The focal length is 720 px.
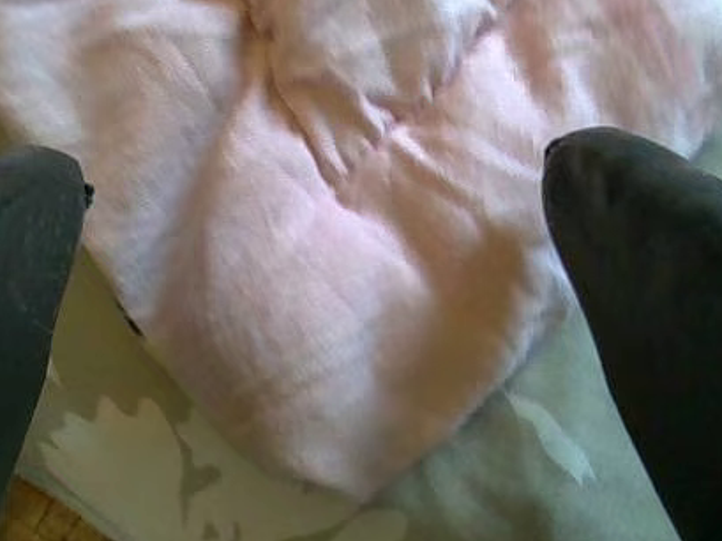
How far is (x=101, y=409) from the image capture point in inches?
4.84

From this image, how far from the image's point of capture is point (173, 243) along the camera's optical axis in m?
0.11

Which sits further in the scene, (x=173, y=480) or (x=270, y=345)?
(x=173, y=480)

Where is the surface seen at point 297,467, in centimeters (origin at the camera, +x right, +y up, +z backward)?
(-1.0, -3.0, -10.9)

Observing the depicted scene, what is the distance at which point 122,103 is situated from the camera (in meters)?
0.11

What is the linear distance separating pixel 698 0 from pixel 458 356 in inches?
2.64

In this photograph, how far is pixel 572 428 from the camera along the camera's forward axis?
4.52 inches

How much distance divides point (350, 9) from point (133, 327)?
0.06 meters

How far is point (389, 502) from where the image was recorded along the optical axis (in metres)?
0.12

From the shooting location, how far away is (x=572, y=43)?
0.368 ft

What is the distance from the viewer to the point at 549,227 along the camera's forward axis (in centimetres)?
10.7

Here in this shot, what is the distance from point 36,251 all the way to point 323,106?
0.05 meters

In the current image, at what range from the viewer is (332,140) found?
110mm

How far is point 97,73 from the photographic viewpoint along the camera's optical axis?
106 millimetres

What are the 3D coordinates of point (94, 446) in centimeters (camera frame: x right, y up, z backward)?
(-4.8, -3.1, -12.5)

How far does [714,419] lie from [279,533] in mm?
77

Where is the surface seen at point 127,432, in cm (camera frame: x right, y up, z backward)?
(-4.1, -2.8, -12.3)

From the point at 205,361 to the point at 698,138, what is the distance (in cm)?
8.4
